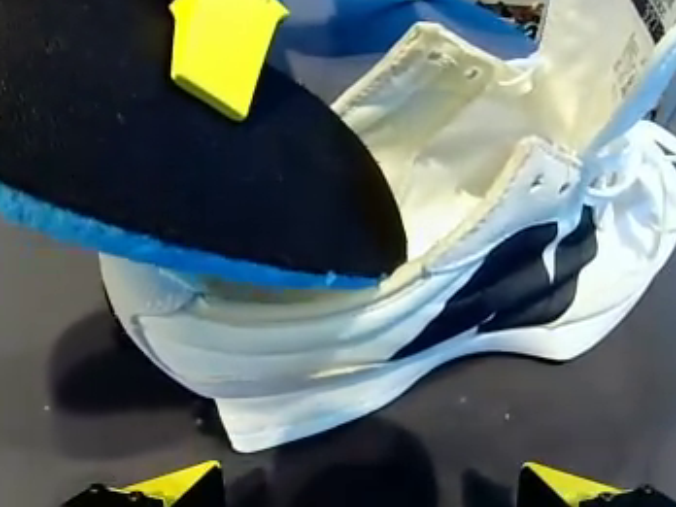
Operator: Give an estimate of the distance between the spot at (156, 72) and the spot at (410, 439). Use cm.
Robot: 15.9
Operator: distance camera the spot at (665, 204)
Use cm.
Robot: 13.8
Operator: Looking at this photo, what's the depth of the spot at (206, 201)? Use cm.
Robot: 6.4
